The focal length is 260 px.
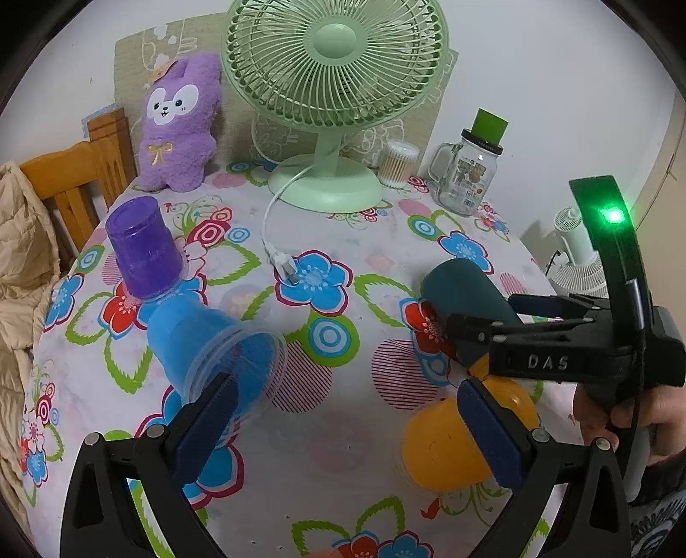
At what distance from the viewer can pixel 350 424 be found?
0.17 m

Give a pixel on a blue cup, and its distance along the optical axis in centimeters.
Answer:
(210, 343), 11.5 centimeters

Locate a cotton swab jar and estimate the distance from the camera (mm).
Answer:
(396,165), 388 mm

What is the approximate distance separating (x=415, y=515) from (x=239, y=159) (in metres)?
0.54

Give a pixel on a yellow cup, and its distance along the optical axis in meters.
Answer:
(454, 437), 0.120 meters

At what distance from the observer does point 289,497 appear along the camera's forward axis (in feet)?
0.43

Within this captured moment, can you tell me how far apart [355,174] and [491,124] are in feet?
0.76

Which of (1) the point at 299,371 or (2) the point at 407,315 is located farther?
(2) the point at 407,315

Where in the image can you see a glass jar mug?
[469,171]

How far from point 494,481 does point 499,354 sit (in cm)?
13.4

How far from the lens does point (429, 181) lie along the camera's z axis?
0.48m

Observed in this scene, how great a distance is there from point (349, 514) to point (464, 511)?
0.09 meters

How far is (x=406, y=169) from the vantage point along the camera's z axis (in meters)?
0.40

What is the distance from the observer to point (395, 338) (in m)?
0.23

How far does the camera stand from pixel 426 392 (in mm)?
198

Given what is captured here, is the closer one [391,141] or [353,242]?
[353,242]

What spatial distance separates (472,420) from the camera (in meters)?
0.09

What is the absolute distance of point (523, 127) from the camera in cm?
40.1

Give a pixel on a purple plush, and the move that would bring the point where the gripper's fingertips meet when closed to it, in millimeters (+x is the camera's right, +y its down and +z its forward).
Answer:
(180, 125), offset (-224, -271, 115)

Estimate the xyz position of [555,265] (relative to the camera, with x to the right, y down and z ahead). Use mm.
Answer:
(585, -94, 561)

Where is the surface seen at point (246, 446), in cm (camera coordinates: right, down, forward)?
(-6.7, 9.8, 14.8)

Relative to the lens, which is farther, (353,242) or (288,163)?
(288,163)

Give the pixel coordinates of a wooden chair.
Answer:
(72, 180)
